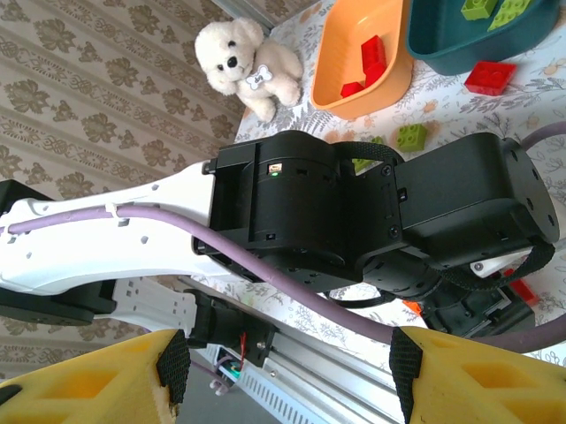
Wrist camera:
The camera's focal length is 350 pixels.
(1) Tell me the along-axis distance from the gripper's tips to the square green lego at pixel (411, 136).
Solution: 386 mm
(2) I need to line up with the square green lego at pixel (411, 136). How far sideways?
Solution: Right by 169 mm
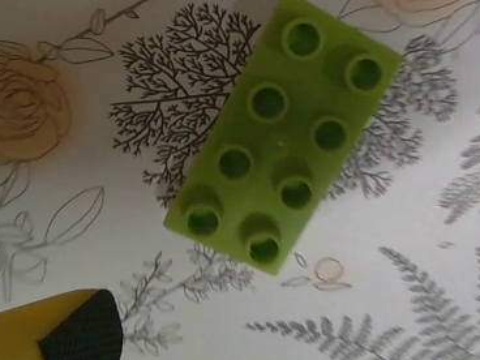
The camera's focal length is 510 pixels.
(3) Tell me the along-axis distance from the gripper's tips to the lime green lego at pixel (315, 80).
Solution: 40 mm
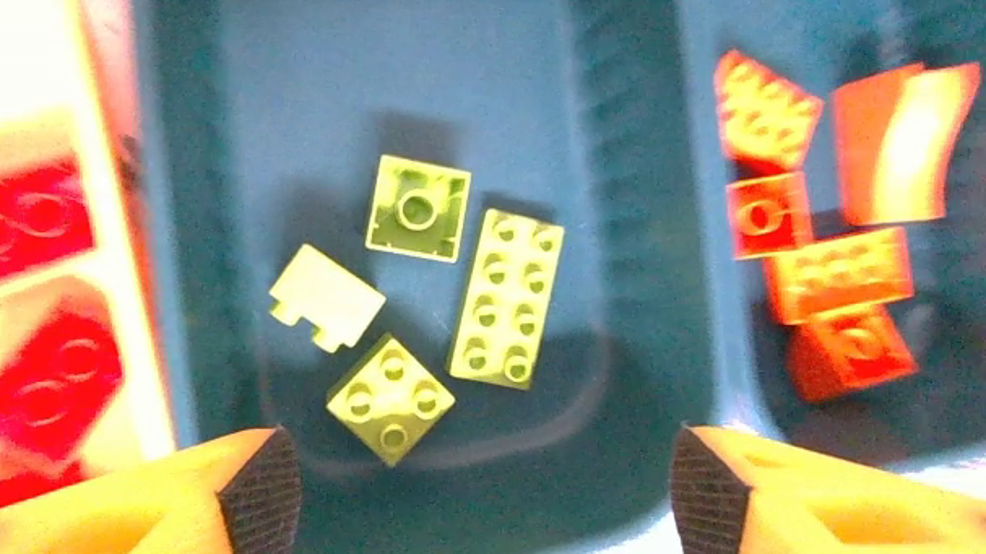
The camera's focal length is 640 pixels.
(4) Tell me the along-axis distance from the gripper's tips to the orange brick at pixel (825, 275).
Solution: 169 mm
